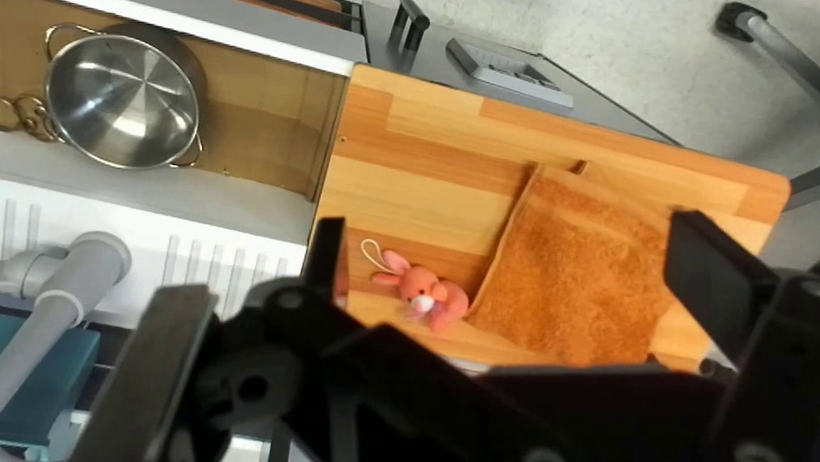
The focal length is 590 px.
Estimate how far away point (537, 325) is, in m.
0.512
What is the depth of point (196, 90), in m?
0.501
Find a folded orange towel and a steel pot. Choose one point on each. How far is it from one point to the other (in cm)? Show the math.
Folded orange towel: pixel (584, 267), depth ≈ 49.5 cm
Steel pot: pixel (124, 98), depth ≈ 50.6 cm
Difference in the image plane ≈ 41.5 cm
Depth difference = 50.6 − 49.5 = 1.1 cm
Straight-line distance = √(difference in the image plane² + depth difference²) = √(41.5² + 1.1²) = 41.5 cm
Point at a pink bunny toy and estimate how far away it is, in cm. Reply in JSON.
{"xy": [425, 293], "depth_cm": 50.3}
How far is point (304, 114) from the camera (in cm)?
56.3
